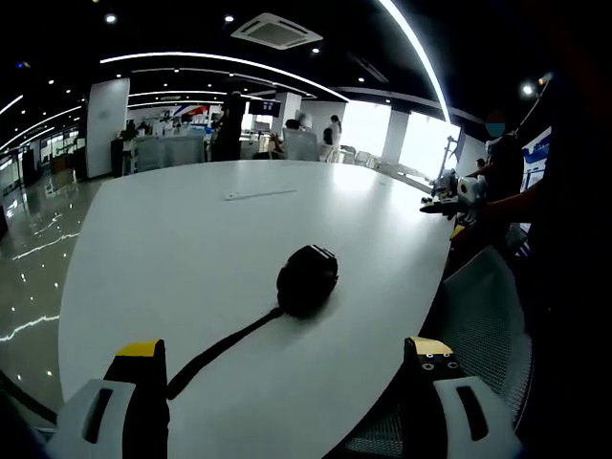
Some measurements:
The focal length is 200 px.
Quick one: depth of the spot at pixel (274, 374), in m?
It's 0.190 m away.
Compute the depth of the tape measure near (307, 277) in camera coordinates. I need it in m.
0.246 m, roughly.
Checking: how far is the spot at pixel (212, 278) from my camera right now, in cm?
Estimated at 30.0 cm.
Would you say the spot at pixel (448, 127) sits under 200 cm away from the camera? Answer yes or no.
no
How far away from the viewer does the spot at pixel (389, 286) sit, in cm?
Its depth is about 34.9 cm.
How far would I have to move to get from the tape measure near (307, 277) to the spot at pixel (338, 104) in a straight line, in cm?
roughly 728.6 cm
